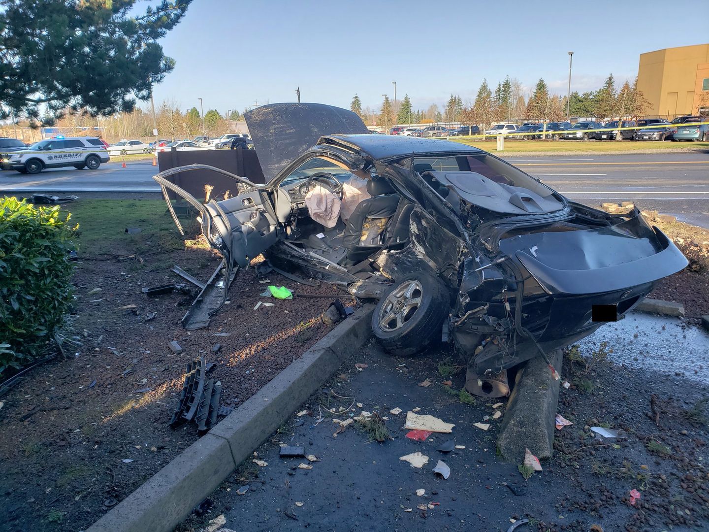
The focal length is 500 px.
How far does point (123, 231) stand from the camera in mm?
9305

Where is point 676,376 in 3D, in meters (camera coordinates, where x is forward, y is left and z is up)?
(4.04, -2.59, -0.89)

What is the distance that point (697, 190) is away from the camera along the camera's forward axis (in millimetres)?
12469

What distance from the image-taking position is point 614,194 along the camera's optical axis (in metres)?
12.1

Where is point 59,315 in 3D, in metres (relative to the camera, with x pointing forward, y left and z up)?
(4.21, 2.46, -0.42)

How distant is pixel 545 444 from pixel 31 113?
38.6 ft

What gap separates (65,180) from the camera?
21.7 m

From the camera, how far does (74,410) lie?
3.54 metres

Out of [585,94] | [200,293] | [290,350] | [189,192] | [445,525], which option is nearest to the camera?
[445,525]

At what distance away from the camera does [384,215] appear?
17.3ft

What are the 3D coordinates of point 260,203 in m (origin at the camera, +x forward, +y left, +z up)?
(6.13, 1.14, 0.76)

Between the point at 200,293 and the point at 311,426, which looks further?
the point at 200,293

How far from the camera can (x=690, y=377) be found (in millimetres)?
4031

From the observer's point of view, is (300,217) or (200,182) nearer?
(300,217)

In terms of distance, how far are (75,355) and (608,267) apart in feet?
13.9

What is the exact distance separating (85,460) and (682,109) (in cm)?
6915

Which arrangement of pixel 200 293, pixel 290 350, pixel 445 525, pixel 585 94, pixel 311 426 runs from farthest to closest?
pixel 585 94
pixel 200 293
pixel 290 350
pixel 311 426
pixel 445 525

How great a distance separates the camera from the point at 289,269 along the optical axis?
6395 millimetres

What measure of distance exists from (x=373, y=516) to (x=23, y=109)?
1125 centimetres

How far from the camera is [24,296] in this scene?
3.84 m

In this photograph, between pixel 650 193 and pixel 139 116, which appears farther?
pixel 139 116

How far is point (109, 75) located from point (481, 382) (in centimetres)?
996

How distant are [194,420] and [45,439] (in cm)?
91
